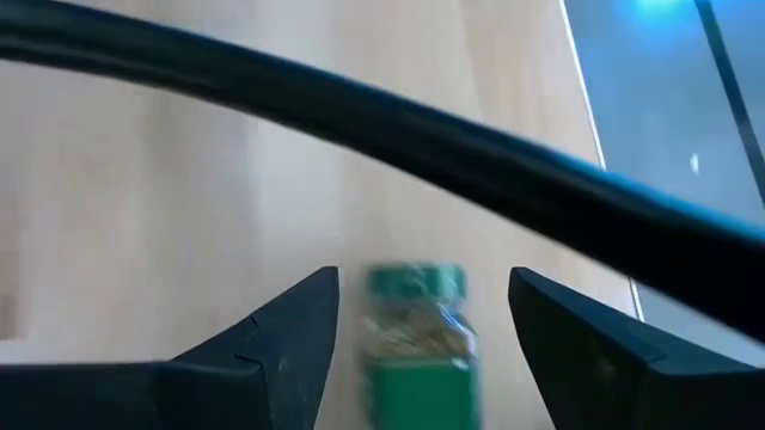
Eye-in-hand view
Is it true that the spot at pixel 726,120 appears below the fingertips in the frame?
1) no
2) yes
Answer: 1
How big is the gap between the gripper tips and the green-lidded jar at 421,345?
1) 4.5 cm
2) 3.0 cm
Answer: 1
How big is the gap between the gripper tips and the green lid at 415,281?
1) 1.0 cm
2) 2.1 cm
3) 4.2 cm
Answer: 3
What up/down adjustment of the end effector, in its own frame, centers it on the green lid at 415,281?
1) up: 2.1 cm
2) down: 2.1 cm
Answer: 2
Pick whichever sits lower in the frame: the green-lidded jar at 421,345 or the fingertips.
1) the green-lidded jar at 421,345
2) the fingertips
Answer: 1
